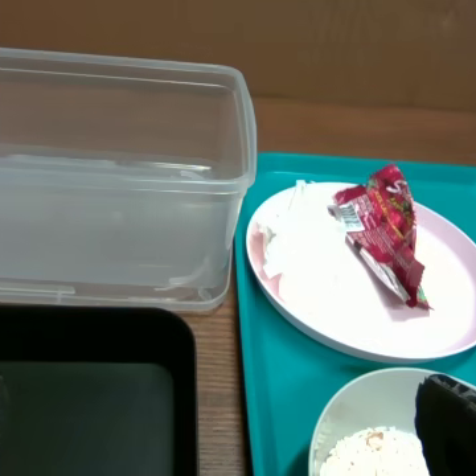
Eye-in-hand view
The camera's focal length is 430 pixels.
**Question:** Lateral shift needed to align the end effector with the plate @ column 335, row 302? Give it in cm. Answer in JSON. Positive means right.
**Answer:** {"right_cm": 8.7}

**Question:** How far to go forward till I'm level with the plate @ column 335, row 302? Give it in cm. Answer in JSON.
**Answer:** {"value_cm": 18.5}

